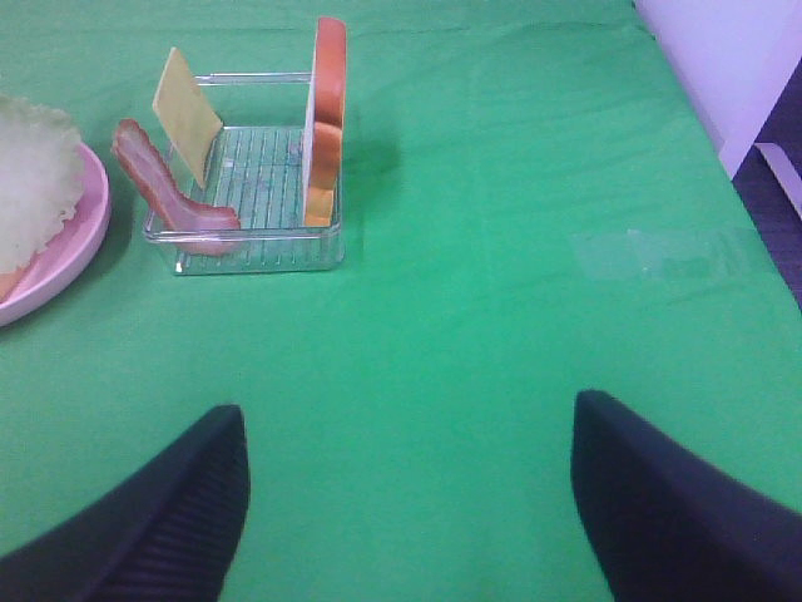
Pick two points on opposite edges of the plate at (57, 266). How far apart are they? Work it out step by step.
True size: about 12.3 cm
Opposite edges: (32, 310), (103, 166)
Size in the image = sqrt((103 - 32)^2 + (310 - 166)^2) = 161 px
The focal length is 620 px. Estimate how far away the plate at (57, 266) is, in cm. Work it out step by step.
Distance from the camera = focal length * true size / size in the image = 620 * 12.3 / 161 = 47.4 cm
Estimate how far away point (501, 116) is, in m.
0.587
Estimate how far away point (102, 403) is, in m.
0.394
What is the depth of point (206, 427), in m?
0.104
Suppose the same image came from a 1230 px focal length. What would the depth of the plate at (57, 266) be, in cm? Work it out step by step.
Distance from the camera = focal length * true size / size in the image = 1230 * 12.3 / 161 = 94.0 cm
